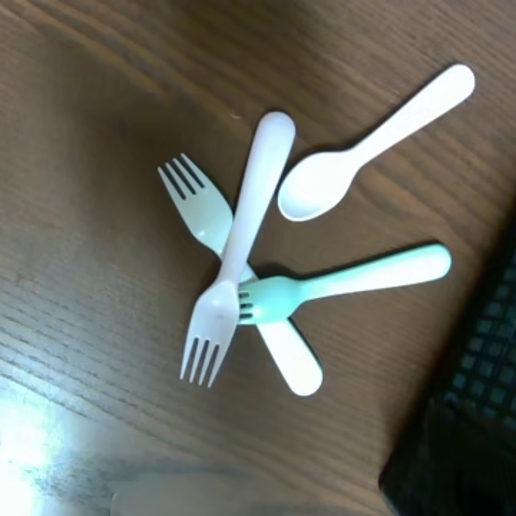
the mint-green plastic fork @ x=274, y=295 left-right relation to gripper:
Right.
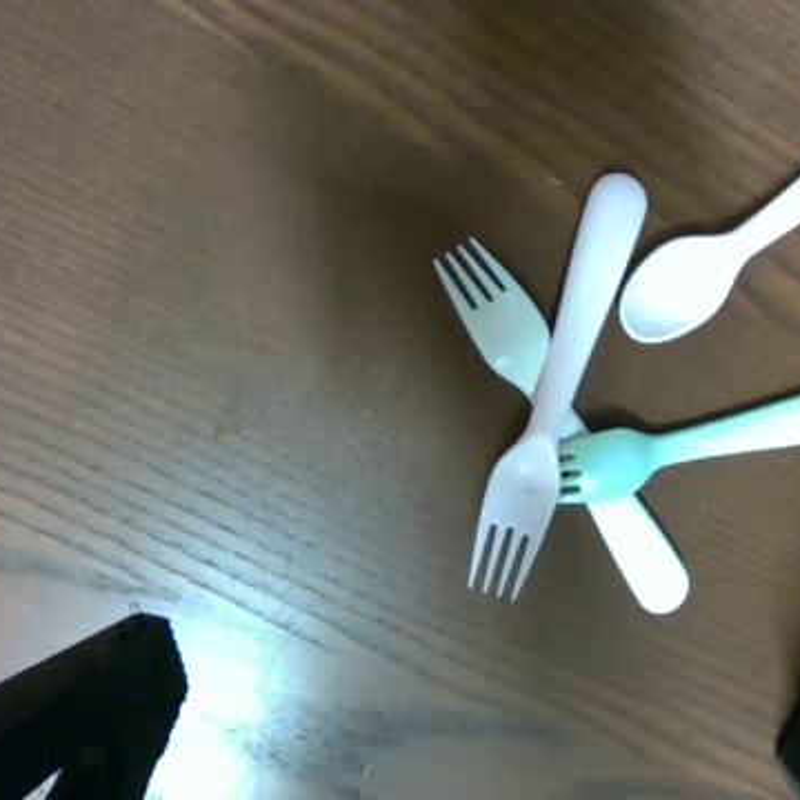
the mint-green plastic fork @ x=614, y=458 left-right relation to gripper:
Right.
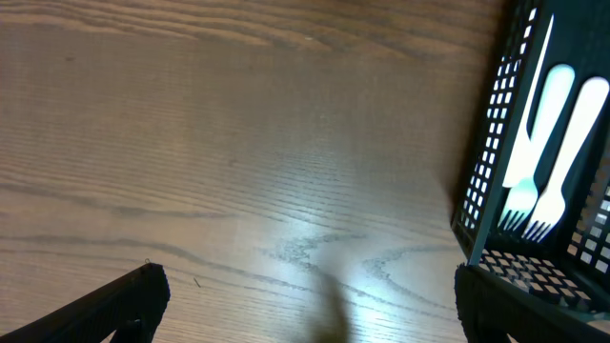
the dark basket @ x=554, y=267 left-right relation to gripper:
Right.
